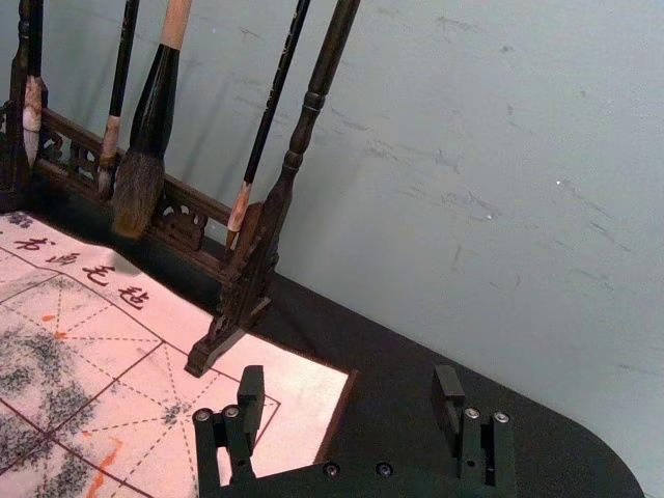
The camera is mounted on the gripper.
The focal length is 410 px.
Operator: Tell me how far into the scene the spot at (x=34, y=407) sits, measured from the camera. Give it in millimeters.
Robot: Its depth is about 230 millimeters.
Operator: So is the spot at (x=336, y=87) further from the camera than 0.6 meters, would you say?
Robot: nope
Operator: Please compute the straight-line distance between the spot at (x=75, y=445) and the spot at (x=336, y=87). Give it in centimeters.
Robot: ~33.3 centimeters
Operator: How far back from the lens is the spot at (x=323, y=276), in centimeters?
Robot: Its depth is about 43.7 centimeters.
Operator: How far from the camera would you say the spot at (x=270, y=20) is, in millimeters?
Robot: 375 millimeters or so.
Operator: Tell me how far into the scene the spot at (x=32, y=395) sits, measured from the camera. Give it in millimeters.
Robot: Depth: 234 millimeters.
